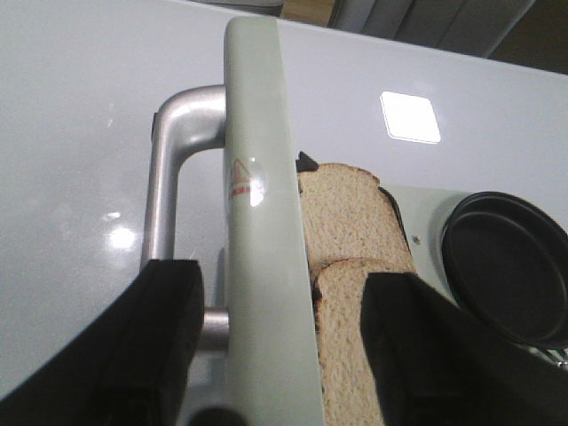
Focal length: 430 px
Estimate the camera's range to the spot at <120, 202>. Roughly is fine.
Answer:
Around 44cm
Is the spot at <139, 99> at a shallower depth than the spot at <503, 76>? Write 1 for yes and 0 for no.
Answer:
1
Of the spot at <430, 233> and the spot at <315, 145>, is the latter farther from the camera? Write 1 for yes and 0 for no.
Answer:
1
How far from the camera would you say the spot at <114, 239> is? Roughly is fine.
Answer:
Around 41cm
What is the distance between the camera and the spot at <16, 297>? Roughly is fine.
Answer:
Around 36cm
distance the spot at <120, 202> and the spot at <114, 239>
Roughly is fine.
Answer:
Around 4cm
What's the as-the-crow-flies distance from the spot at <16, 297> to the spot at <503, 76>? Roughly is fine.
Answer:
Around 78cm
